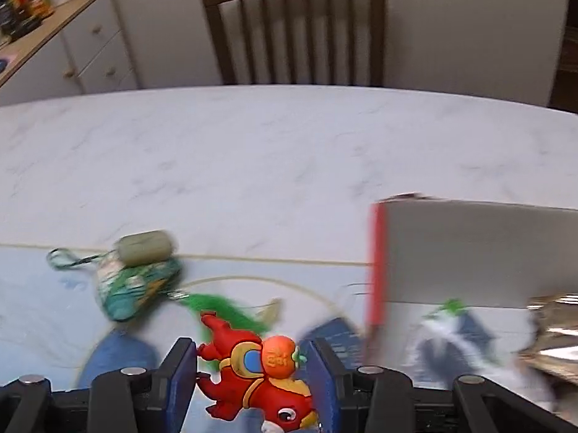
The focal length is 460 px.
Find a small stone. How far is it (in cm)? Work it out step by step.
Position in the image: (145, 247)
Edge pixels: (115, 254), (174, 243)
Size in the image = sqrt((174 - 115)**2 + (254 - 243)**2) = 60 px
Actual size ~ 5.0 cm
Depth = focal length * actual size / size in the image = 460 * 5.0 / 60 = 38.3 cm
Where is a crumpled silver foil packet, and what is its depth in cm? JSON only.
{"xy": [577, 346], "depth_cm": 24.3}
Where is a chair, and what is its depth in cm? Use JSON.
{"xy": [292, 24], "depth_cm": 107.9}
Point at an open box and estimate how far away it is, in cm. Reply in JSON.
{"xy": [533, 247], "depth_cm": 28.2}
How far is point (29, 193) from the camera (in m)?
0.529
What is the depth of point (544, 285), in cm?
30.5
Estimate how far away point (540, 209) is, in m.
0.259
